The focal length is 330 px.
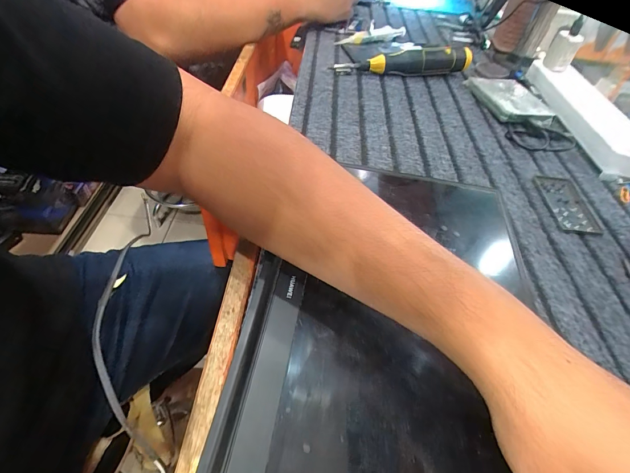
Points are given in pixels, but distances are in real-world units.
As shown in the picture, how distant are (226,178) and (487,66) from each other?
59.2cm

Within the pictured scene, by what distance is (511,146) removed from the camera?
0.411 m

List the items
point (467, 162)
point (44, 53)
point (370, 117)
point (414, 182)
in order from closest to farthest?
point (44, 53) < point (414, 182) < point (467, 162) < point (370, 117)

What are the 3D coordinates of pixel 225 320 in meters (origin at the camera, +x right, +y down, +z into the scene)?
(-0.064, 0.060, 0.234)

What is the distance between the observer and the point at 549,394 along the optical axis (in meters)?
0.133

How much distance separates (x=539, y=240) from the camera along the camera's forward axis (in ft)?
1.011

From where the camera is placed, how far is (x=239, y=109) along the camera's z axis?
0.209 m

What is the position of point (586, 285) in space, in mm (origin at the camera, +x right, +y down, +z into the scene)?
(232, 42, 278)

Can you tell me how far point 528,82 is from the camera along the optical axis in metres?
0.514

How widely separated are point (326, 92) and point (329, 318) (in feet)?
1.144

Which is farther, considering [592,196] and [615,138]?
[615,138]

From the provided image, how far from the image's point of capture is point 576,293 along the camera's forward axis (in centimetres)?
27.2

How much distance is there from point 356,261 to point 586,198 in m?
0.333

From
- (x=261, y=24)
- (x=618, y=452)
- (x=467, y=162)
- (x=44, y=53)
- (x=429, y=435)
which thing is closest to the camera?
(x=618, y=452)

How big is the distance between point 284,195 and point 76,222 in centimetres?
128.9

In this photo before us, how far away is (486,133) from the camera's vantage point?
0.429 meters

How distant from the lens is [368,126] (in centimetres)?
41.5

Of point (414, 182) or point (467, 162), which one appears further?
point (467, 162)

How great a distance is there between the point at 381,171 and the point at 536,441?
0.880 ft

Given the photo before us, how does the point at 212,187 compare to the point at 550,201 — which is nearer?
the point at 212,187

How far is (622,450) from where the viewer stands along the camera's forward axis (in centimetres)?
12.0

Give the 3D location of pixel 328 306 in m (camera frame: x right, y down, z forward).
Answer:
(0.010, 0.051, 0.237)

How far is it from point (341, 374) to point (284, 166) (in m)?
0.135
